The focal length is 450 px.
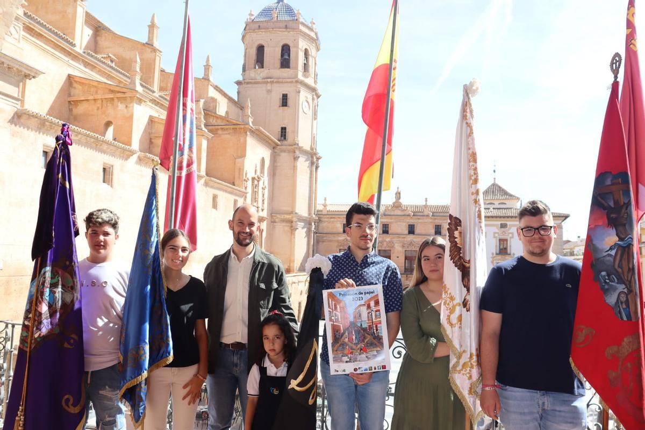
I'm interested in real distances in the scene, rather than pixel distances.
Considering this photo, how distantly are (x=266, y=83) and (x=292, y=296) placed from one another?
61.8 feet

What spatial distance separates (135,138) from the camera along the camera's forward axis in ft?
61.2

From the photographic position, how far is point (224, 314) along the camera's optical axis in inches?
145

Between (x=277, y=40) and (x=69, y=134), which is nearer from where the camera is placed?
(x=69, y=134)

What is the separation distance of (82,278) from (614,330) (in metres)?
3.68

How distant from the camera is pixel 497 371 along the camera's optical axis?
3.03 m

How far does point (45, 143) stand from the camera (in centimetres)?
1282

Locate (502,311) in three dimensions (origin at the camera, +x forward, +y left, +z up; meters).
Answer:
(3.00, -1.19, -0.64)

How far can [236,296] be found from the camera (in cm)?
368

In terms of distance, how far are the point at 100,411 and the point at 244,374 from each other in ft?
3.59

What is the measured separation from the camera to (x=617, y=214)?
2818mm

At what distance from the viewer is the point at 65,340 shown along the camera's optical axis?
3270mm

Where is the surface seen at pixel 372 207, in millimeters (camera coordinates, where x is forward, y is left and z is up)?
(3318, -368, 57)

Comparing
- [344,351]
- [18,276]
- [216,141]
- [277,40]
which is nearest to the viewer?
[344,351]

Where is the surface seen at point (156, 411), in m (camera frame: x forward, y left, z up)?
(3.41, 1.25, -1.48)

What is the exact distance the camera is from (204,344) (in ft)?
11.6

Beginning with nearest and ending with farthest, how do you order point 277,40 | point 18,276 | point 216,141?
1. point 18,276
2. point 216,141
3. point 277,40

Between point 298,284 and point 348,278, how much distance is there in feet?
89.7

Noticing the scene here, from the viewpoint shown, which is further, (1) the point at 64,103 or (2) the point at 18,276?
(1) the point at 64,103

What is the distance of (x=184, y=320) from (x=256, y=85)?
37.1m

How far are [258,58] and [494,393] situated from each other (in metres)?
39.3

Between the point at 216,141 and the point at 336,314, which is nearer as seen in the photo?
the point at 336,314

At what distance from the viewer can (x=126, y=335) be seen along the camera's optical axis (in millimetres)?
3326
